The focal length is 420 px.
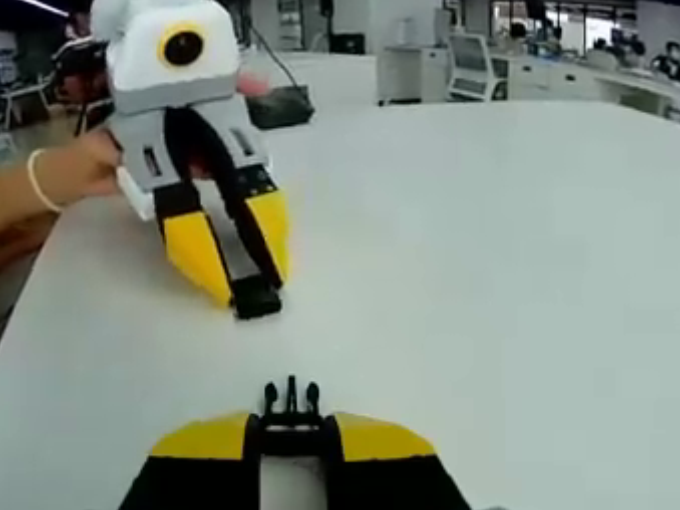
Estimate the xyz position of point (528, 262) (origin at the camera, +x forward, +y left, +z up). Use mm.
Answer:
(217, -103, -5)

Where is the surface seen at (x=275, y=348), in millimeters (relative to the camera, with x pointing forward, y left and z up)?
(170, 26, -38)

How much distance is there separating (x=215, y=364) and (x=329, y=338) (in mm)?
48

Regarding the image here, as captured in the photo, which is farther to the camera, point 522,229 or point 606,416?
point 522,229

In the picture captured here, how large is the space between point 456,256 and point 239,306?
118 millimetres

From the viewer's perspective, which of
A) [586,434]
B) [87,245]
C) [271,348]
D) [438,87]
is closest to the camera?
[586,434]

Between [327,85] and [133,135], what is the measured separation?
6.275 ft

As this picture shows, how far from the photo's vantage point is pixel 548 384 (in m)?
0.141

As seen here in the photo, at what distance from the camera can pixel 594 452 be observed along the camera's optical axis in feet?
0.366

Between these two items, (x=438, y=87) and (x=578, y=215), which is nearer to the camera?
(x=578, y=215)

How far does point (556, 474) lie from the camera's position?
108 mm

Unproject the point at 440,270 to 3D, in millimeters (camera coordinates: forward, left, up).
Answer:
(215, -52, -8)

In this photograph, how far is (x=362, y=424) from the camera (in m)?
0.106

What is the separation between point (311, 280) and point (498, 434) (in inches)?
4.71

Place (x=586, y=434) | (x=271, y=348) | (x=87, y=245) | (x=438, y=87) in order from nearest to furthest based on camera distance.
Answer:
1. (x=586, y=434)
2. (x=271, y=348)
3. (x=87, y=245)
4. (x=438, y=87)

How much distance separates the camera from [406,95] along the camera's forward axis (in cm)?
437.5

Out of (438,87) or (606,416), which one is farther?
(438,87)

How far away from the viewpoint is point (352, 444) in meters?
0.096

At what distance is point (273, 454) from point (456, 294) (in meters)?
0.115

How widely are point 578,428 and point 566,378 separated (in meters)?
0.025

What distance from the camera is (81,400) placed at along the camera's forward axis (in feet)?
0.450

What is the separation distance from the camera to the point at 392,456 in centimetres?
9.3

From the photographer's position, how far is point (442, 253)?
229 millimetres
